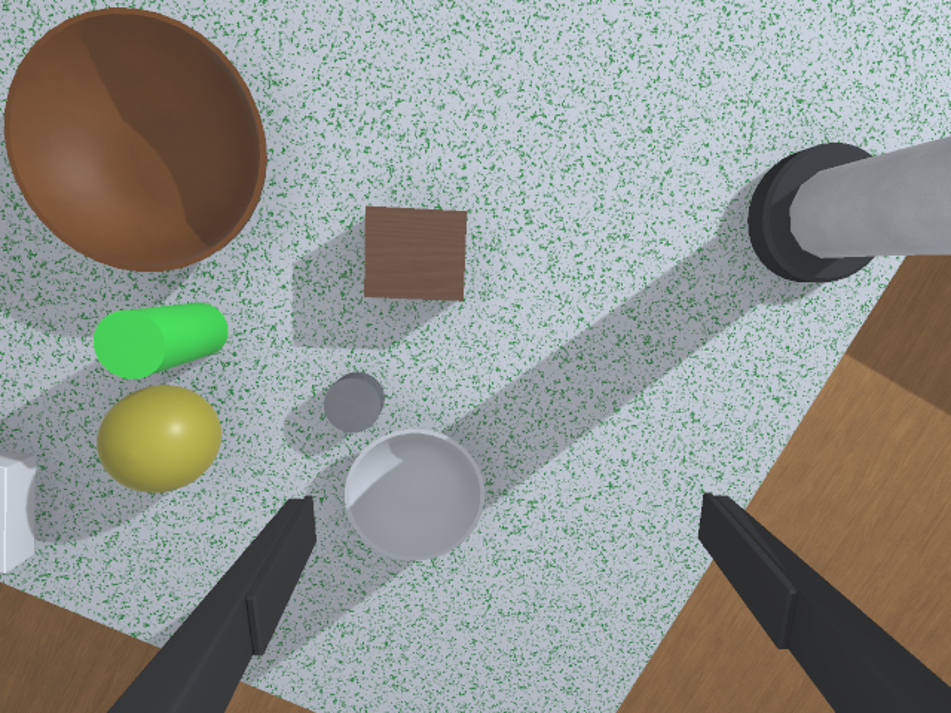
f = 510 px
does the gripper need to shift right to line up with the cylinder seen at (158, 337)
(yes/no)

no

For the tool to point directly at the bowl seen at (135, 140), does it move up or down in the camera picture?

up

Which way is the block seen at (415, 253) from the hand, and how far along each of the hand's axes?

4.2 centimetres left / 5.3 centimetres up / 20.2 centimetres forward

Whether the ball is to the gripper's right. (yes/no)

no

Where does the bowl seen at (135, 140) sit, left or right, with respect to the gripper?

left

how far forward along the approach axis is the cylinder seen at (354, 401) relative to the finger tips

20.4 centimetres

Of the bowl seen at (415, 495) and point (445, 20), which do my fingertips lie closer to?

the bowl seen at (415, 495)

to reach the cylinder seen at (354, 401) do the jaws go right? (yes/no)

no

